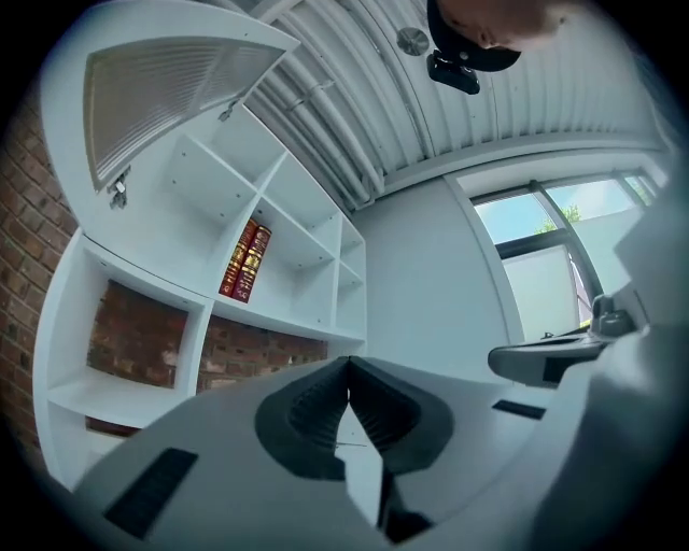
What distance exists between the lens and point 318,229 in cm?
87.4

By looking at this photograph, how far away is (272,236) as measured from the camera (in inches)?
22.57

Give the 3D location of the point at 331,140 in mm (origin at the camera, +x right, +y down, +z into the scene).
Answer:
(-97, -996, 993)

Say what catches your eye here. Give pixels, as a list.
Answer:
- cabinet door [162,92]

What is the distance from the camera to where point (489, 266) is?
83.6cm

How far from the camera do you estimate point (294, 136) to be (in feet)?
3.240

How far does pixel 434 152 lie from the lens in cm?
128.3

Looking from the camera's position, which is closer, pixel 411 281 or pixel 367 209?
pixel 411 281

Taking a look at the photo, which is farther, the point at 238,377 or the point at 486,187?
the point at 486,187

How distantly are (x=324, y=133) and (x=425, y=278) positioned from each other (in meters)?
1.255

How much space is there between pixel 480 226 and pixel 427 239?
1.341 feet

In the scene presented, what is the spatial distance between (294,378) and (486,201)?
2054mm

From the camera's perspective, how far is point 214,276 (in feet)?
0.929

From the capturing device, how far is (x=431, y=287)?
1.006 meters

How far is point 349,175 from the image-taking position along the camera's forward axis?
1232mm

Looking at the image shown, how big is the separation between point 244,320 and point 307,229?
632 millimetres

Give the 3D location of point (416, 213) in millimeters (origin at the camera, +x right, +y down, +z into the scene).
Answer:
(632, -546, 1314)

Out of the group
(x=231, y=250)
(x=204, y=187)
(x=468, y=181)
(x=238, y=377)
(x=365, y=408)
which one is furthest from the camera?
(x=468, y=181)
